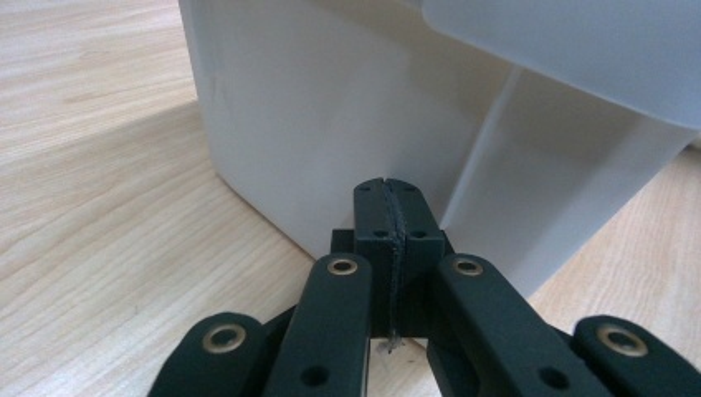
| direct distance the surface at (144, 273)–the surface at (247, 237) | 0.04 meters |
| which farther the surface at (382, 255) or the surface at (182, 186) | the surface at (182, 186) |
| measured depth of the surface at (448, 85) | 0.08 meters |
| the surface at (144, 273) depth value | 0.15 meters |
